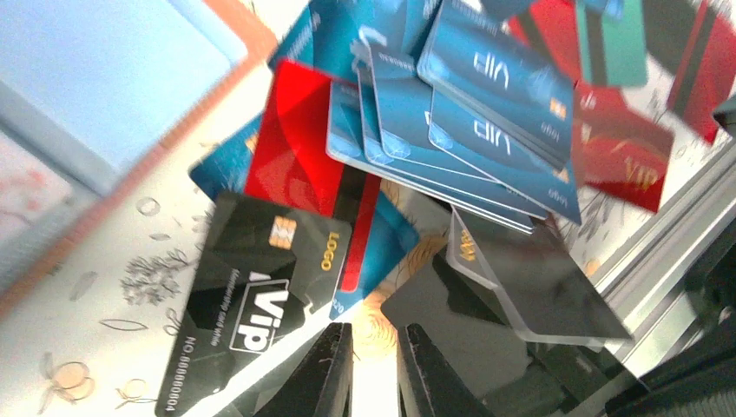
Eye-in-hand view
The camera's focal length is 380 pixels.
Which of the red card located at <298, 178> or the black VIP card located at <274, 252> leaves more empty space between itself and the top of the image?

the black VIP card

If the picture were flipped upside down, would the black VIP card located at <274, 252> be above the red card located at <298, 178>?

yes

